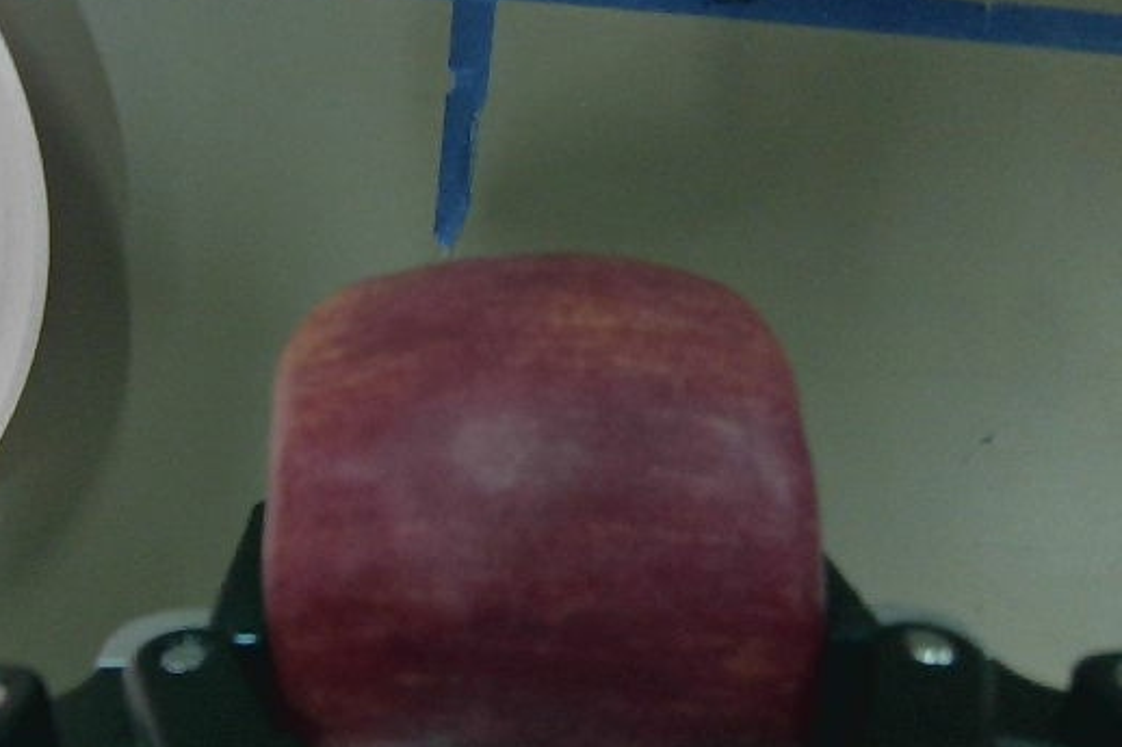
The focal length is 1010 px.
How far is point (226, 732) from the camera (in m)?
0.090
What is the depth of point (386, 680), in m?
0.119
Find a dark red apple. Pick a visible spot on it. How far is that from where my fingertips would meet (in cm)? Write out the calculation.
Where the fingertips would meet: at (519, 556), depth: about 15.9 cm
Dark red apple: at (546, 568), depth: about 12.0 cm
Forward = object depth - fingertip depth = 12.0 - 15.9 = -3.9 cm
Right of the fingertips: about 0.0 cm
Down from the fingertips: about -0.8 cm
Total distance = sqrt(forward^2 + right^2 + down^2) = sqrt((-3.9)^2 + 0.0^2 + (-0.8)^2) = 4.0 cm
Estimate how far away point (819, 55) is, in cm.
24.2
